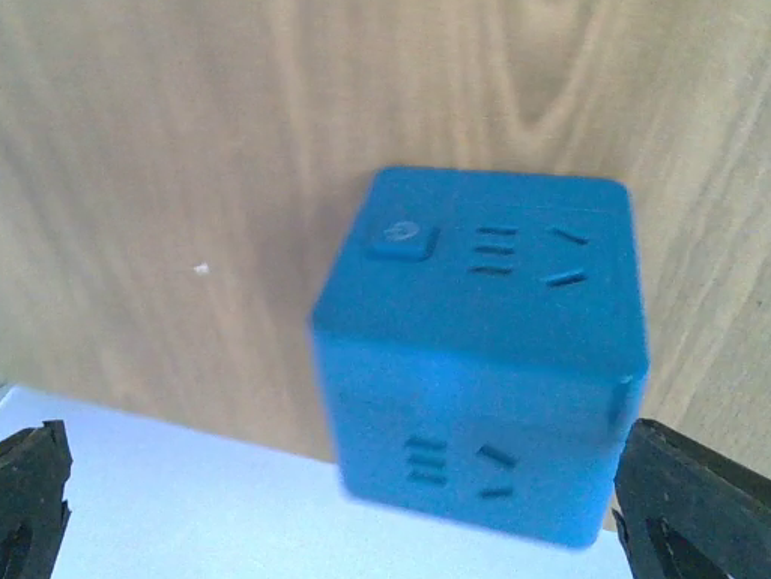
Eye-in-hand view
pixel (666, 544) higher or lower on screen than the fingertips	lower
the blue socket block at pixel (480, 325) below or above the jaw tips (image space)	above
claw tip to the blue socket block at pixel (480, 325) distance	34 millimeters
